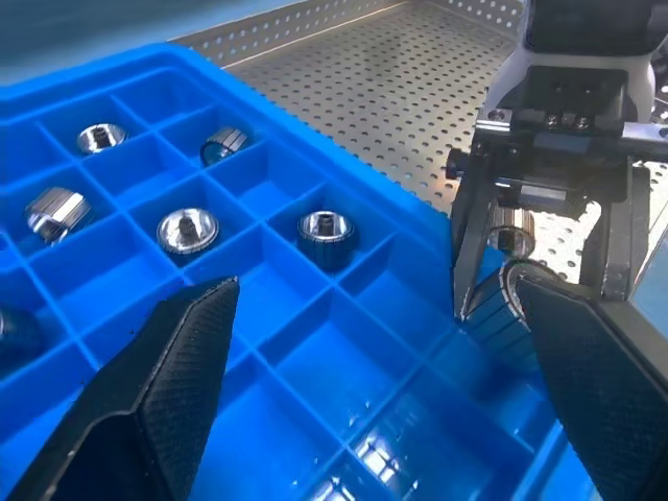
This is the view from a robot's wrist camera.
The distance between the lens and pixel (581, 47) is 13.7 cm.
The distance from the camera to pixel (263, 230) comes out to 22.6 cm.
Relative to the camera, pixel (394, 104) sits at a depth of 40.0 cm.
The range offset of pixel (203, 38) beyond pixel (385, 205) is 17.1 cm.
From the lens, pixel (504, 173) is about 16.7 cm away.
